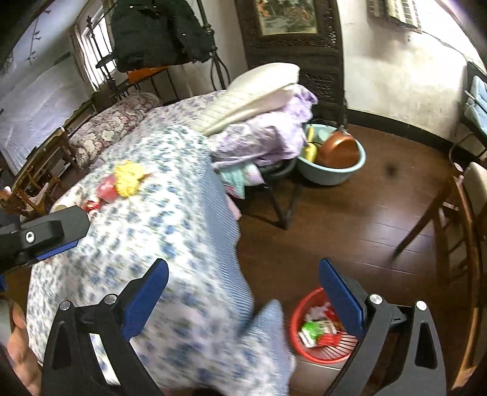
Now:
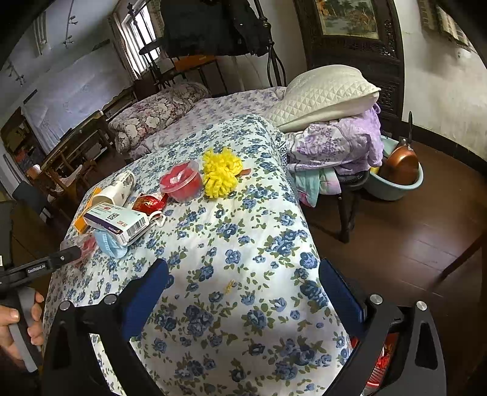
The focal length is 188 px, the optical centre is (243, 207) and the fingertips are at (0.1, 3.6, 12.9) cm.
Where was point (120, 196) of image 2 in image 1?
[74, 204]
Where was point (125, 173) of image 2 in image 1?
[77, 186]
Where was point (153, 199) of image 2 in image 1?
[92, 202]
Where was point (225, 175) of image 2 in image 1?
[128, 179]
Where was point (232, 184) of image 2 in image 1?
[136, 185]
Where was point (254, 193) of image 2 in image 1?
[150, 190]
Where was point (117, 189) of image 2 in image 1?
[72, 199]
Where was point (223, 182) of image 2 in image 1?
[128, 185]
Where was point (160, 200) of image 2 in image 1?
[97, 203]
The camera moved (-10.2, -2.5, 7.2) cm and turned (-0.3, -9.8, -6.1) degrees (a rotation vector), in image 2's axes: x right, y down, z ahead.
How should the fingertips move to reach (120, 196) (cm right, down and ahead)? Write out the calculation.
Same point in image 1: (74, 204)
Lens distortion: too large to triangulate
Estimated depth ~ 23.6 cm
Right of the camera ~ -18.3 cm
Down from the camera ~ -1.6 cm
From the fingertips = (right, down, depth) - fingertips = (-18.3, -1.6, 23.6) - (0.1, 3.6, 12.9) = (-18.4, -5.2, 10.7) cm
Would closing now pinch that exact spot? no
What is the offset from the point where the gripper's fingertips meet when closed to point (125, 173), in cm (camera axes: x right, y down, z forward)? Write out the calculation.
Same point in image 1: (77, 186)
Lens distortion: too large to triangulate
Estimated depth ~ 26.5 cm
Right of the camera ~ -19.8 cm
Down from the camera ~ -5.7 cm
From the fingertips = (right, down, depth) - fingertips = (-19.8, -5.7, 26.5) - (0.1, 3.6, 12.9) = (-19.9, -9.3, 13.6) cm
Would closing now pinch that exact spot? no
